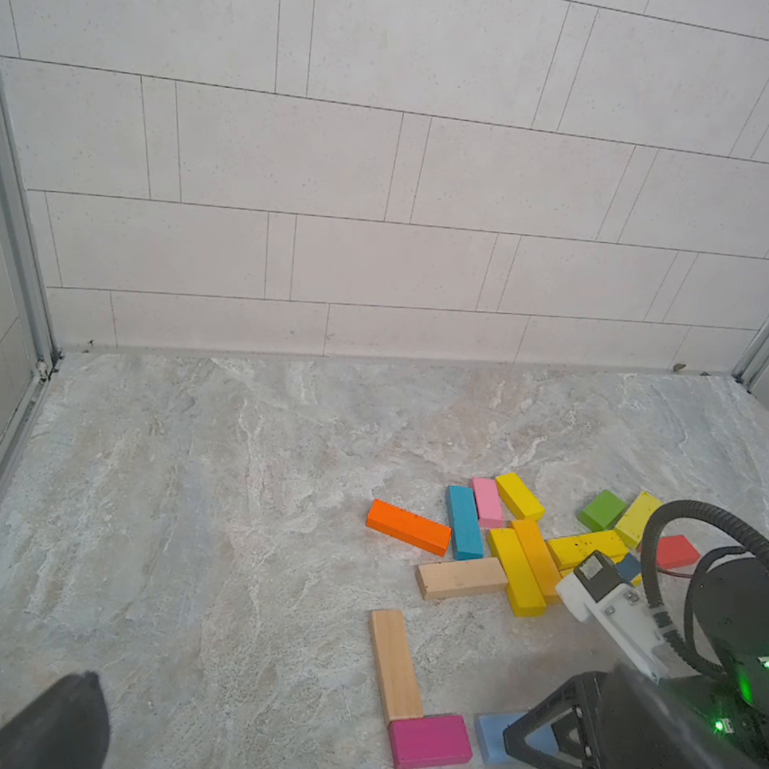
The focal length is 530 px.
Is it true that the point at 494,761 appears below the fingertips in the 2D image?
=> Yep.
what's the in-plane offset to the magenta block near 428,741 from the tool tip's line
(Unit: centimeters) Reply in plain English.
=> Roughly 5.4 cm to the right and 31.3 cm down.
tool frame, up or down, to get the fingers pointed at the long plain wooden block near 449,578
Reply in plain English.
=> In the gripper's frame, the vertical direction toward the long plain wooden block near 449,578 is down.
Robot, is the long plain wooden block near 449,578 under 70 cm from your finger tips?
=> yep
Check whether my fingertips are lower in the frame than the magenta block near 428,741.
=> Nope.
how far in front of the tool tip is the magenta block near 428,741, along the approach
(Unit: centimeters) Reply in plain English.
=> 18.4 cm forward.
